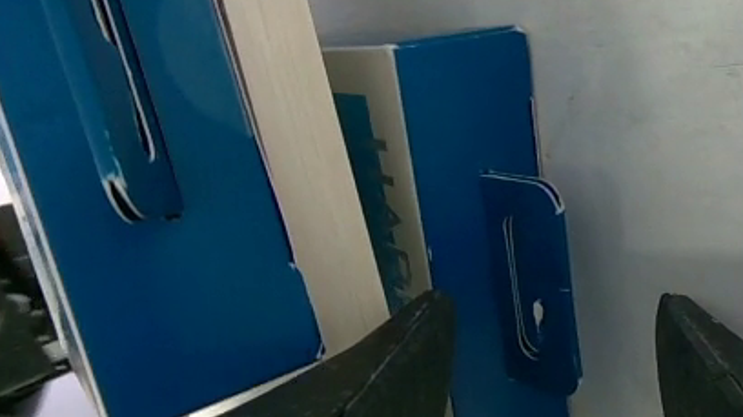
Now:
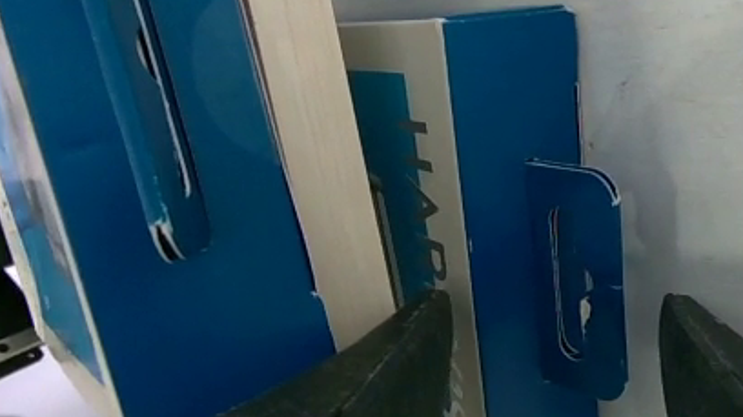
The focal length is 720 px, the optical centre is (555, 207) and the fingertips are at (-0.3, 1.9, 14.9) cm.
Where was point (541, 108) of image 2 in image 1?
[495, 123]
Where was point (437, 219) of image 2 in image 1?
[401, 229]
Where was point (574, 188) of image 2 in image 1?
[524, 198]
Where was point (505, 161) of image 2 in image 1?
[463, 173]
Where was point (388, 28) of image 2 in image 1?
[351, 53]
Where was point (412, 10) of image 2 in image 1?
[385, 31]
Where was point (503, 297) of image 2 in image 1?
[465, 302]
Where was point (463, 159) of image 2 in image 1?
[419, 172]
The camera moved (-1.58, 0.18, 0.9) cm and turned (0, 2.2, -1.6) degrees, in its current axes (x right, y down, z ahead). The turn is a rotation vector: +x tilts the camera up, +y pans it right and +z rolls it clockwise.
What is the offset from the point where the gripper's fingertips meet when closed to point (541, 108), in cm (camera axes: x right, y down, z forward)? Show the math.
Same point in image 1: (495, 123)
Lens distortion: small
Without the rotation = (495, 123) rotated by (0, -2.2, 1.6) degrees = (469, 121)
Parallax in x = 469 − 541 = -72 px
Pixels from centre = 469 − 555 = -86 px
Depth = (focal length × move right − pixels from centre × move ahead) / parallax = (720 × (-1.58) − (-86) × 0.9) / (-72) = (-1137.6 − (-77.4)) / (-72) = -1060.2 / (-72) = 14.7 cm
Right of the camera = (x − centre x) × depth / focal length = (541 − 555) × 14.7 / 720 = -0.3 cm
Down from the camera = (y − centre y) × depth / focal length = (108 − 207) × 14.7 / 720 = -2.0 cm
From the fingertips = (right, down, depth) − fingertips = (-0.3, -2.0, 14.7) − (-0.3, 1.9, 14.9) = (0.0, -3.9, -0.2) cm
Between the fingers? no
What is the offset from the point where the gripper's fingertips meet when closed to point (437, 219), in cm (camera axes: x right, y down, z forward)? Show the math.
Same point in image 1: (401, 229)
Lens distortion: small
Without the rotation = (401, 229) rotated by (0, -2.2, 1.6) degrees = (371, 224)
Parallax in x = 371 − 437 = -66 px
Pixels from centre = 371 − 555 = -184 px
Depth = (focal length × move right − pixels from centre × move ahead) / parallax = (720 × (-1.58) − (-184) × 0.9) / (-66) = (-1137.6 − (-165.6)) / (-66) = -972 / (-66) = 14.7 cm
Right of the camera = (x − centre x) × depth / focal length = (437 − 555) × 14.7 / 720 = -2.4 cm
Down from the camera = (y − centre y) × depth / focal length = (219 − 207) × 14.7 / 720 = 0.2 cm
From the fingertips = (right, down, depth) − fingertips = (-2.4, 0.2, 14.7) − (-0.3, 1.9, 14.9) = (-2.1, -1.7, -0.2) cm
Between the fingers? maybe
